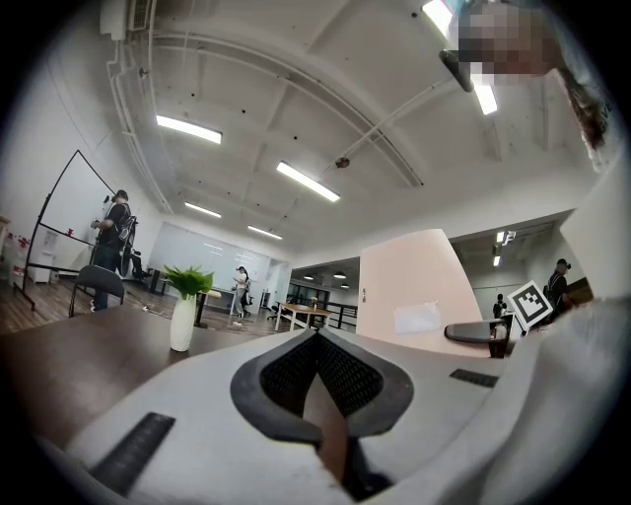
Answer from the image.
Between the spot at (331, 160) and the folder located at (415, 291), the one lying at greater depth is the spot at (331, 160).
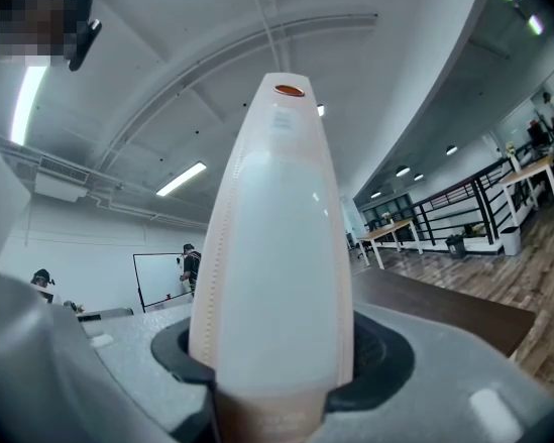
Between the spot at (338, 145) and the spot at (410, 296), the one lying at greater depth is the spot at (338, 145).
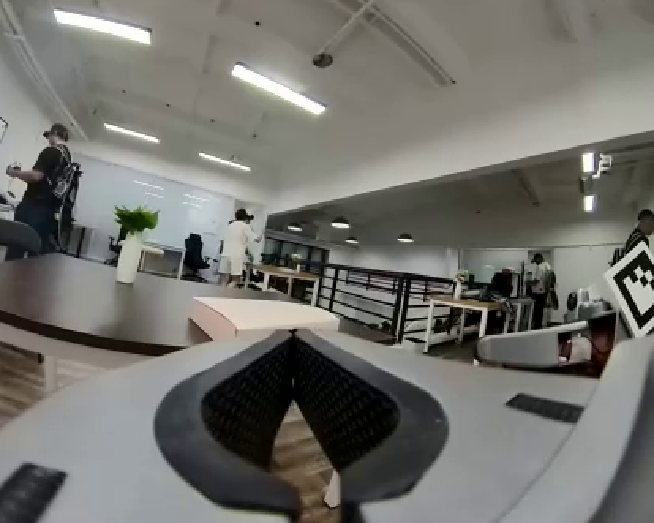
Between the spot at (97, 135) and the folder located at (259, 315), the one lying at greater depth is the spot at (97, 135).
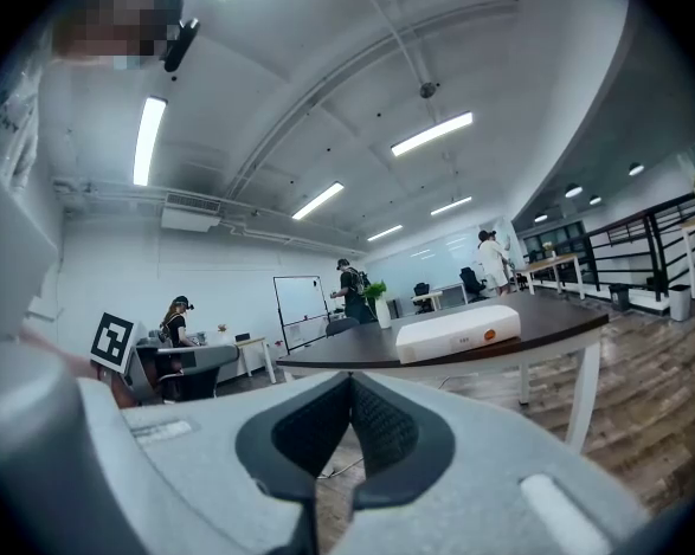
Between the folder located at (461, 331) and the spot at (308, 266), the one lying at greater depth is the spot at (308, 266).
